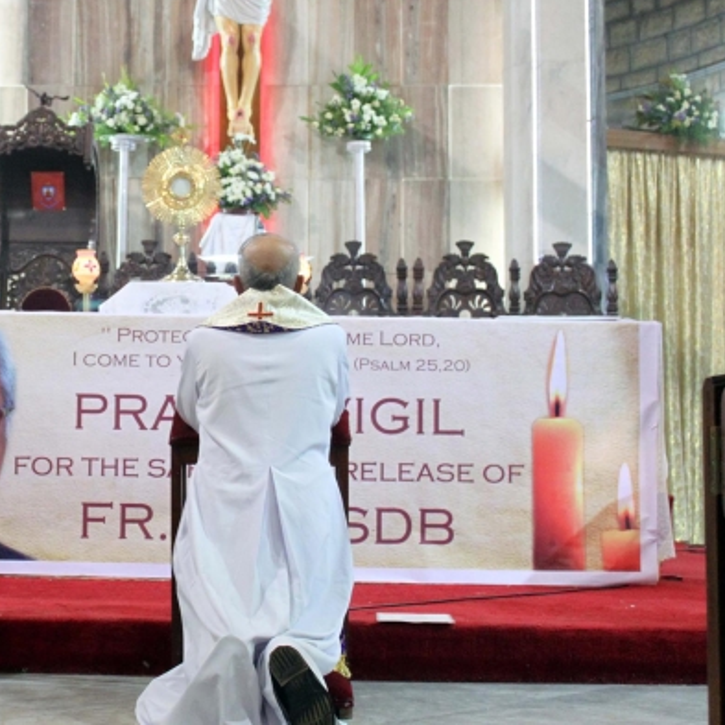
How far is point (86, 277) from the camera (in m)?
7.270
